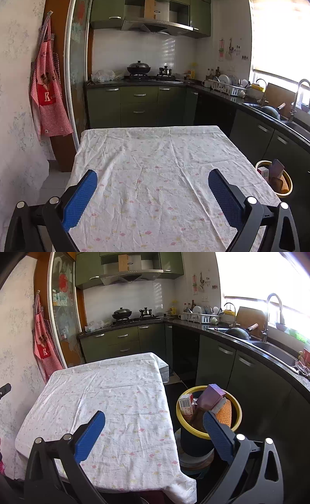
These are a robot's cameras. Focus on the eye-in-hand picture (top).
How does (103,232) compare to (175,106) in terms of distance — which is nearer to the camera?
(103,232)

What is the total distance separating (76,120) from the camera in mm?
1098

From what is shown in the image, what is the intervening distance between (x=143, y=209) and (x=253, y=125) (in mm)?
1006

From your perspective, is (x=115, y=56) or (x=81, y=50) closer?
(x=81, y=50)

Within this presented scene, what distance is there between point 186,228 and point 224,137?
0.478m

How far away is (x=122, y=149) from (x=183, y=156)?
21.3 cm

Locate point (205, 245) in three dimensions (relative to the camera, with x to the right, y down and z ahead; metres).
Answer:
(0.101, 0.229, 0.177)

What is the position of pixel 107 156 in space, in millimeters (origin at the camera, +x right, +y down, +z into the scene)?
(-155, 99, 421)

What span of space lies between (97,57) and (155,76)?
0.936 m

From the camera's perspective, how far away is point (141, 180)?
341 mm

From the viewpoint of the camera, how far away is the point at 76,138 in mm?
999

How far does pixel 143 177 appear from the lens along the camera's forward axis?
1.149ft

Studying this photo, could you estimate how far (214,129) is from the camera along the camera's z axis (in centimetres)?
62.4

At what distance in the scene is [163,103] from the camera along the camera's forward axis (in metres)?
1.775

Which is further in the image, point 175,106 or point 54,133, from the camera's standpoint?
point 175,106

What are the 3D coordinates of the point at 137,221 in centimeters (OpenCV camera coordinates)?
(-3.4, 19.5, 22.9)

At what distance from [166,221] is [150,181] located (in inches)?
4.88

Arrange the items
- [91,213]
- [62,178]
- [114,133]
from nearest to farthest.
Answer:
[91,213] < [114,133] < [62,178]

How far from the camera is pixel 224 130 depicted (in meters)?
1.185

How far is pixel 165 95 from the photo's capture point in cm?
174.2

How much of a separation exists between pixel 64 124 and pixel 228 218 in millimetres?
1090

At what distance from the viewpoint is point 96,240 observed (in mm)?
173

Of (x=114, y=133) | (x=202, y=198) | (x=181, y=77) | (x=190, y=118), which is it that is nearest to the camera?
(x=202, y=198)
